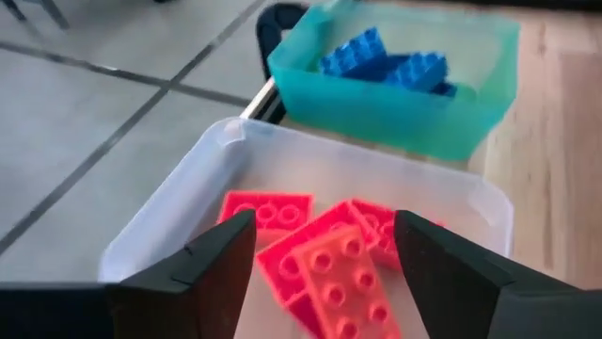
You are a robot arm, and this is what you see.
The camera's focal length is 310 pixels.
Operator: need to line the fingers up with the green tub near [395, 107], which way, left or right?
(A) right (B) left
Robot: A
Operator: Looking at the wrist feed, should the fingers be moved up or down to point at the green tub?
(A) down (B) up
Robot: B
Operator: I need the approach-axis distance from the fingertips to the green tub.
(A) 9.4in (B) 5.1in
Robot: B
